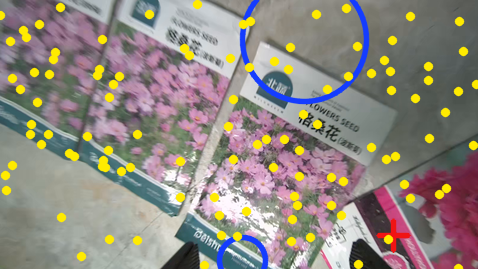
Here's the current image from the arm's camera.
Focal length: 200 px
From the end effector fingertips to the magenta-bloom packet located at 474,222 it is 6.2 in.
